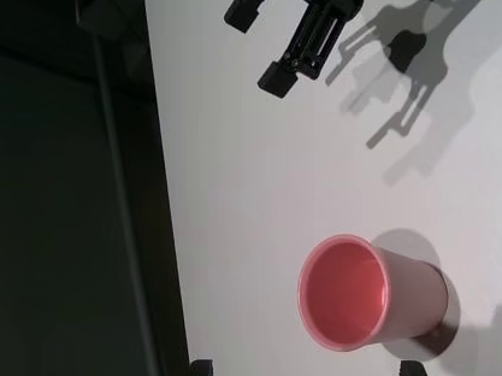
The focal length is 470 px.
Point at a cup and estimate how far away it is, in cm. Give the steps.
Position in the image: (366, 294)
Edge pixels: (299, 302), (440, 272)
Apparent size = √((440 − 299)² + (302 − 272)²) = 144 px
Physical size ≈ 9.9 cm
Depth = focal length × physical size / apparent size = 470 × 9.9 / 144 = 32.3 cm
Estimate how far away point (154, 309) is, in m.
0.876
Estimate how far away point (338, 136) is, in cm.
40.5
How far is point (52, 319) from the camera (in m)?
0.928
